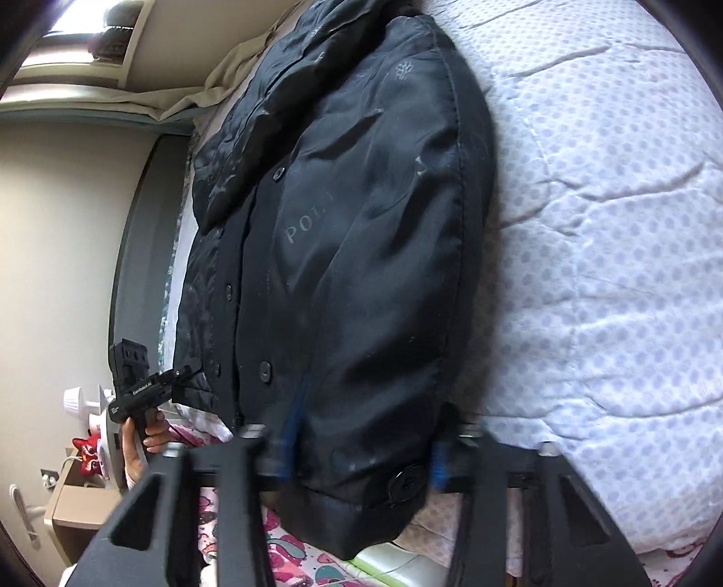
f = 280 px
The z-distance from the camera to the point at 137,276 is 823 millimetres.
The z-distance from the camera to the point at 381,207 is 94 millimetres.
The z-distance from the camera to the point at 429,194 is 78 millimetres.
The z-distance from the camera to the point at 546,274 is 84 millimetres.
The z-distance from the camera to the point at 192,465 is 63 millimetres.
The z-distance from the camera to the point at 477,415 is 98 millimetres.
